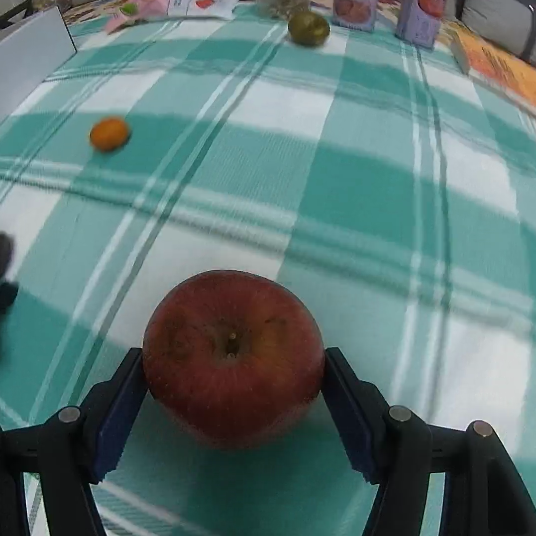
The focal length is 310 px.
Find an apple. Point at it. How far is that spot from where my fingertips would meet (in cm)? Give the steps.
Where the fingertips would meet: at (235, 358), depth ~ 12.9 cm
Apple: at (232, 348), depth ~ 8.8 cm
Ahead = object depth - fingertip depth = 8.8 - 12.9 = -4.1 cm
Right of the fingertips ~ -0.1 cm
Down from the fingertips ~ -1.5 cm
Straight-line distance = sqrt(ahead**2 + right**2 + down**2) = sqrt((-4.1)**2 + (-0.1)**2 + (-1.5)**2) = 4.4 cm
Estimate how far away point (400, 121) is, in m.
0.208
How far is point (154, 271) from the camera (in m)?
0.167
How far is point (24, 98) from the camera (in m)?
0.302
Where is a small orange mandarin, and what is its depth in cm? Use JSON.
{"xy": [110, 134], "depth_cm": 20.1}
